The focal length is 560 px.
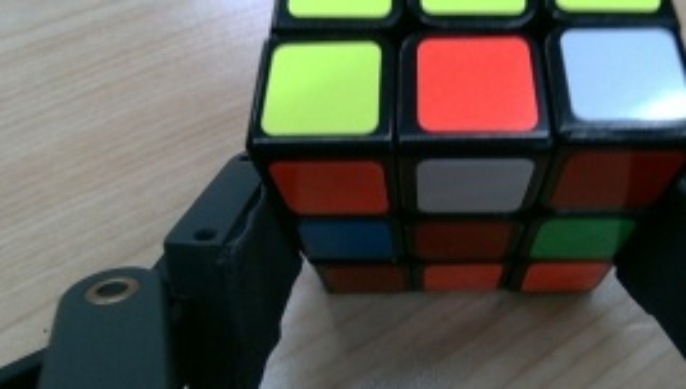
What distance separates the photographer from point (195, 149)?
0.142 metres

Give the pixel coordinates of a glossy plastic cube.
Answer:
(474, 83)

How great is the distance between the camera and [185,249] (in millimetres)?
69

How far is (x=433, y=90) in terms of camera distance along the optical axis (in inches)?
2.46

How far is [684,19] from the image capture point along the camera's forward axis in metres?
0.144

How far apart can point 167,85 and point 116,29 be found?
30 millimetres

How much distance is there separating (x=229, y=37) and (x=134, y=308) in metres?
0.111

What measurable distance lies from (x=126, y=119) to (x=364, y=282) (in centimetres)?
8.1

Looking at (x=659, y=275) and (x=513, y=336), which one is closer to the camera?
(x=659, y=275)

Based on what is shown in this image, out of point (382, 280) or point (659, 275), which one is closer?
point (659, 275)

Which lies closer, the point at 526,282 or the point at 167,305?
the point at 167,305

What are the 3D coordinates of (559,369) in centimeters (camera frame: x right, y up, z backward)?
(4.2, -3.4, -10.4)

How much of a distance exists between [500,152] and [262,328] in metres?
0.042

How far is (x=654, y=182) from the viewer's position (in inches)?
2.50

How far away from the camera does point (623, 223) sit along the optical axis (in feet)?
0.242

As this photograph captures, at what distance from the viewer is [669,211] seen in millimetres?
71

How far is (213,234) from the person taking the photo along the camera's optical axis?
7.2 centimetres

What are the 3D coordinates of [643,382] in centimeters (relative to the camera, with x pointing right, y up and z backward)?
(5.7, -3.6, -10.0)
